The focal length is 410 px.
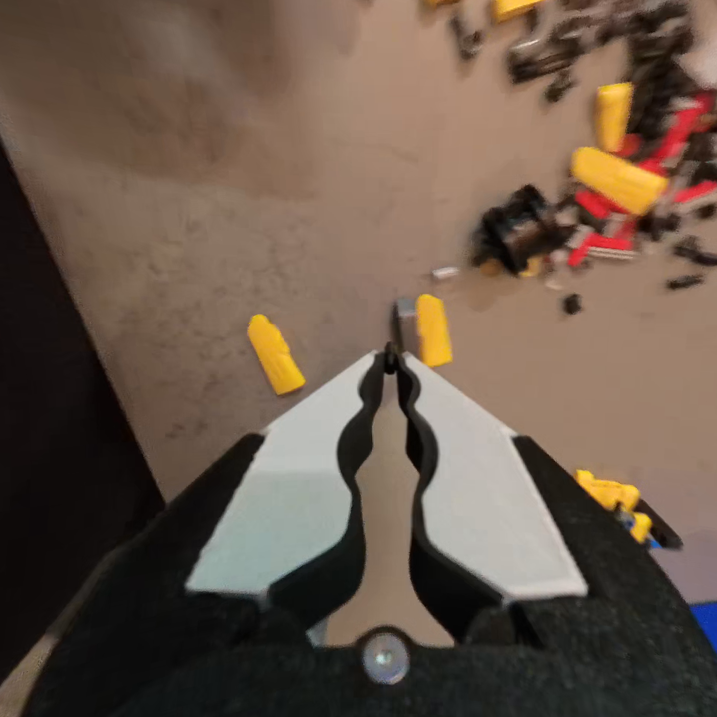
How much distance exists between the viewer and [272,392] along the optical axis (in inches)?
8.32

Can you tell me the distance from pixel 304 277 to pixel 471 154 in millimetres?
87

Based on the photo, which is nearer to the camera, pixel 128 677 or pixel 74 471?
pixel 128 677

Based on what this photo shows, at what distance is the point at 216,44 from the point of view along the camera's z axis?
0.542 ft

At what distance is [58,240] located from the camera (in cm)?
19.0

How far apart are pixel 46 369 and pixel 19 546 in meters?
0.07

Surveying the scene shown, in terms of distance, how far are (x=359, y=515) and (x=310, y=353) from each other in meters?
0.14

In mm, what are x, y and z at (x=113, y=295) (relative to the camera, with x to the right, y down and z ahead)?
(-107, -27, 197)

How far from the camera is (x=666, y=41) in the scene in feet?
0.50

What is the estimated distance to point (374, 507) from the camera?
234 mm

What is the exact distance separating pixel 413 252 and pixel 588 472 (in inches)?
6.23

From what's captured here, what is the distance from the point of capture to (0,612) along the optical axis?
6.10 inches

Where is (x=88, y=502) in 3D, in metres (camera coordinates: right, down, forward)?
(-0.133, 0.073, 0.213)

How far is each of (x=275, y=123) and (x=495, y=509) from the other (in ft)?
0.54

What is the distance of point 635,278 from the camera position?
187mm

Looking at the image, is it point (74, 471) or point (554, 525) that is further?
point (74, 471)

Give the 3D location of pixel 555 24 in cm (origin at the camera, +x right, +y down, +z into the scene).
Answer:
(7.3, -12.0, 15.5)

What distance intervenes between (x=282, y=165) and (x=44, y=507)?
0.18 m

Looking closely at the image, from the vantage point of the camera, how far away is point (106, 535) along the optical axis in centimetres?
23.0

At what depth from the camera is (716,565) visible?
0.25 metres
